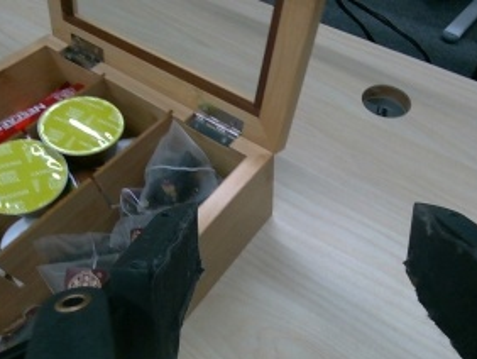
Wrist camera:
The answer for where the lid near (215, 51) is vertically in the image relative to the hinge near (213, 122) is up.
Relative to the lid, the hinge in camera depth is closer.
